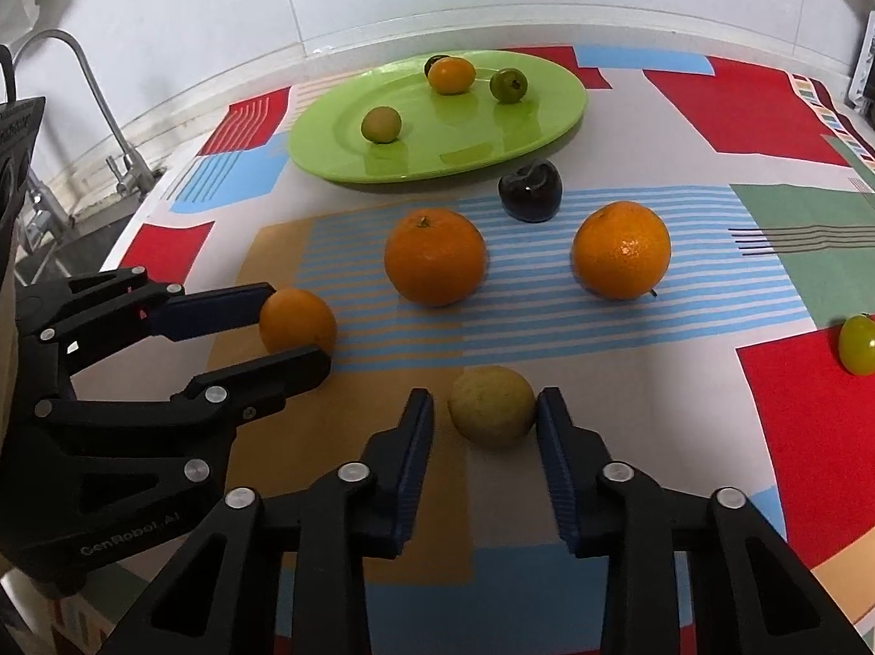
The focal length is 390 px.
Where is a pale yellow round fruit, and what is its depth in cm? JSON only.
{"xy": [491, 406], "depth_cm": 10.7}
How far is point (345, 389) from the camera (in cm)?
14.0
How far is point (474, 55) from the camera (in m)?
0.308
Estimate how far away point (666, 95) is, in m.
0.280
